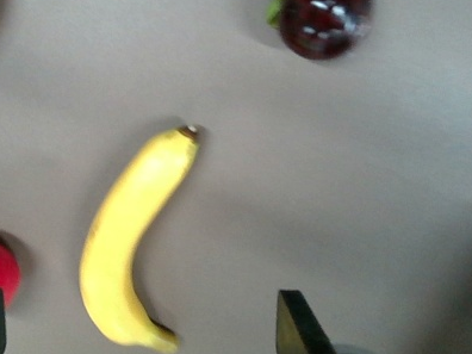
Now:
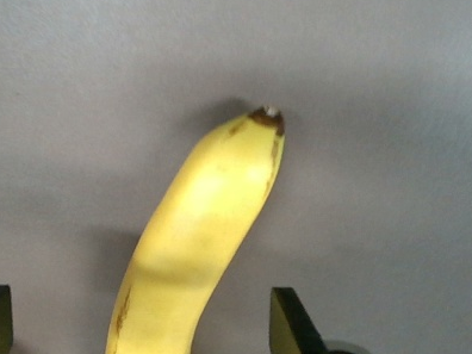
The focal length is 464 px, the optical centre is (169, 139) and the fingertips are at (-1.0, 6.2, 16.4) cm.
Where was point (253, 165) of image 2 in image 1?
[177, 157]
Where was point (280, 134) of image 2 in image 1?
[195, 141]
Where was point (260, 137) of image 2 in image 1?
[182, 142]
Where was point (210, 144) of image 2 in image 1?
[155, 143]
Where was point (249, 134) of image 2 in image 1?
[177, 140]
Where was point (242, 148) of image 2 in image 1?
[172, 147]
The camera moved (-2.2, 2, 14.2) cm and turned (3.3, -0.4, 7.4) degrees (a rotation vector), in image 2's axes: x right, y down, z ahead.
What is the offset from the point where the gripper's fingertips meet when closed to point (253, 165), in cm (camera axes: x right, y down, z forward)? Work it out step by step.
Same point in image 1: (177, 157)
Lens distortion: small
With the camera's turn undone = (177, 157) rotated by (-3.3, 0.4, -7.4) degrees = (184, 182)
Shift in x = 184 − 253 = -69 px
Pixels from centre = 184 − 169 = 15 px
Depth = (focal length × move right − pixels from centre × move ahead) / shift = (464 × (-2.2) − 15 × 14.2) / (-69) = (-1020.8 − 213) / (-69) = -1233.8 / (-69) = 17.9 cm
Right of the camera = (x − centre x) × depth / focal length = (253 − 169) × 17.9 / 464 = 3.2 cm
Down from the camera = (y − centre y) × depth / focal length = (165 − 139) × 17.9 / 464 = 1.0 cm
Offset = (right, down, depth) − fingertips = (3.2, 1.0, 17.9) − (-1.0, 6.2, 16.4) = (4.2, -5.2, 1.5) cm
Between the fingers? no
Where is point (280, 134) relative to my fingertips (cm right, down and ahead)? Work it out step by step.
Same point in image 1: (195, 141)
Lens distortion: small
With the camera's turn undone = (195, 141) rotated by (-3.3, 0.4, -7.4) degrees = (200, 164)
Shift in x = 200 − 280 = -80 px
Pixels from centre = 200 − 169 = 31 px
Depth = (focal length × move right − pixels from centre × move ahead) / shift = (464 × (-2.2) − 31 × 14.2) / (-80) = (-1020.8 − 440.2) / (-80) = -1461 / (-80) = 18.3 cm
Right of the camera = (x − centre x) × depth / focal length = (280 − 169) × 18.3 / 464 = 4.4 cm
Down from the camera = (y − centre y) × depth / focal length = (134 − 139) × 18.3 / 464 = -0.2 cm
Offset = (right, down, depth) − fingertips = (4.4, -0.2, 18.3) − (-1.0, 6.2, 16.4) = (5.4, -6.4, 1.9) cm
Between the fingers? no
